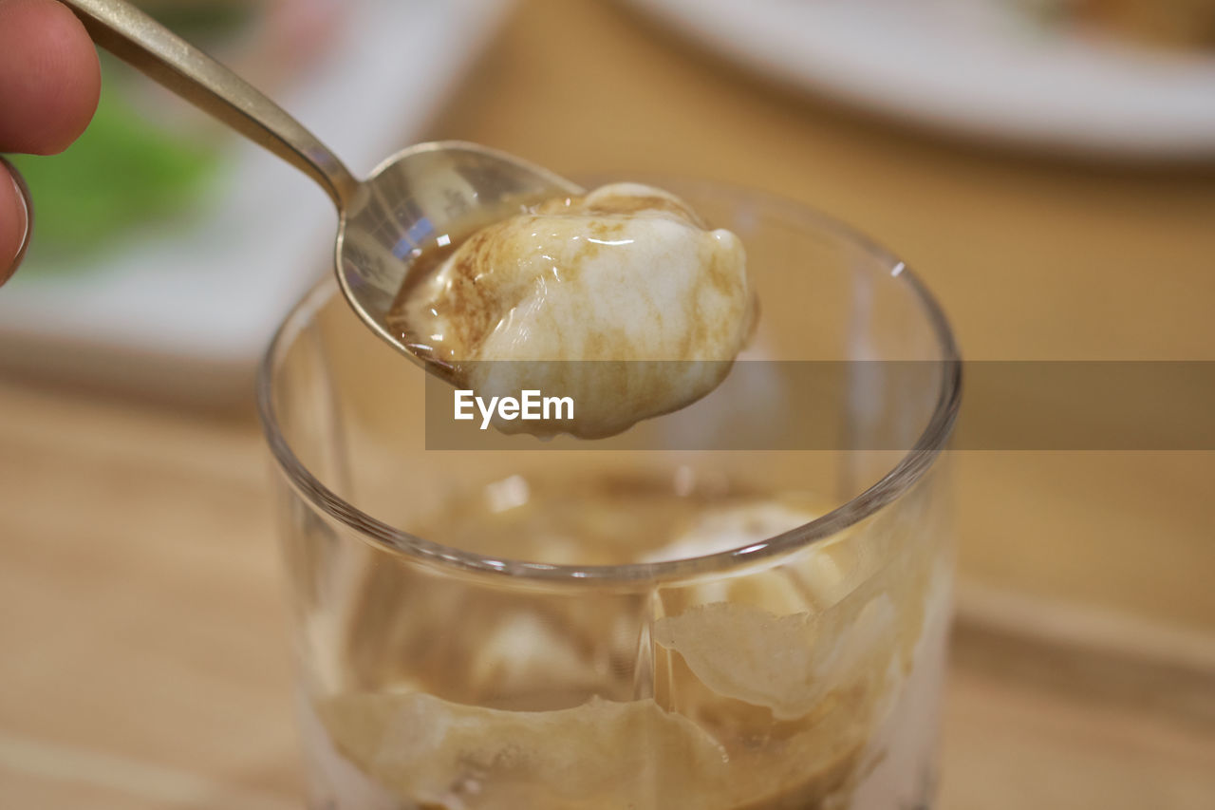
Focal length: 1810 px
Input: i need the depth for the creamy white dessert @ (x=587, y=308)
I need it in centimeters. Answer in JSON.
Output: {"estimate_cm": 19.8}
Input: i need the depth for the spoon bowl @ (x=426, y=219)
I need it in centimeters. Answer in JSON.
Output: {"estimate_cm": 22.5}
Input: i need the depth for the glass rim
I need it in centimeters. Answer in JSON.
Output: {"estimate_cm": 17.8}
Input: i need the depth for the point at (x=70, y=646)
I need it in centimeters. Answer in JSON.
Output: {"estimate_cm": 27.9}
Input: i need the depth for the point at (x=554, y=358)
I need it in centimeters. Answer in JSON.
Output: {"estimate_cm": 20.0}
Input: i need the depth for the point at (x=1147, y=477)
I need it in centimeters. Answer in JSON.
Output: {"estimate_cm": 29.8}
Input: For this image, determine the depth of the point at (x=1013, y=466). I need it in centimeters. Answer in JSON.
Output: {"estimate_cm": 30.1}
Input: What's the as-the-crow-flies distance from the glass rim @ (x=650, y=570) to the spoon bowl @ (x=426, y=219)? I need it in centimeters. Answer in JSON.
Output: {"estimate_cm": 6.7}
